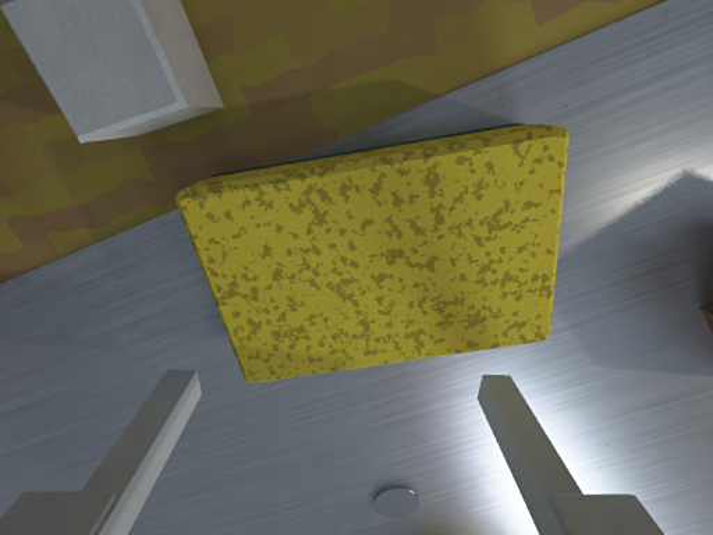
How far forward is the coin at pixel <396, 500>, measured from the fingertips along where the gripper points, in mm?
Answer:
Roughly 20 mm.
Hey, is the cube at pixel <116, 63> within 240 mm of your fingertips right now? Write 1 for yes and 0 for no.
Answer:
1
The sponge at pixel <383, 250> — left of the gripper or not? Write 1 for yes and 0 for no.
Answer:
0
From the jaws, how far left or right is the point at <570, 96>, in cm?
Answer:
I'd say 7.0 cm right.
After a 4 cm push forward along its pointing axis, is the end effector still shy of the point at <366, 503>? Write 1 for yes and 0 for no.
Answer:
0
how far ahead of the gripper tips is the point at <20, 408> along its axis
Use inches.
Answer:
0.8 in or so.
